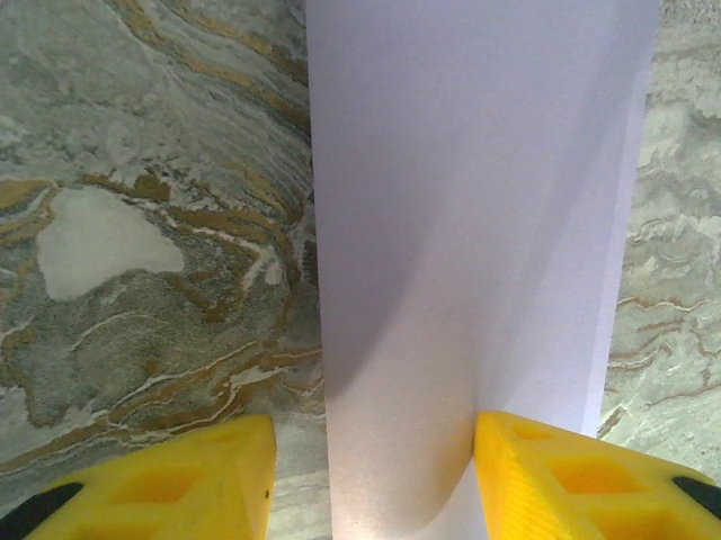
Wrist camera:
Compute the depth of the spot at x=638, y=431 in camera coordinates. Measure in mm. Roughly is fine.
151 mm
Compute the depth of the paper at x=473, y=225 in camera coordinates. Measure in mm. Roughly is fine.
95 mm
Looking at this photo, what's the depth of the spot at x=612, y=295 in mm? Roughly is fine.
125 mm
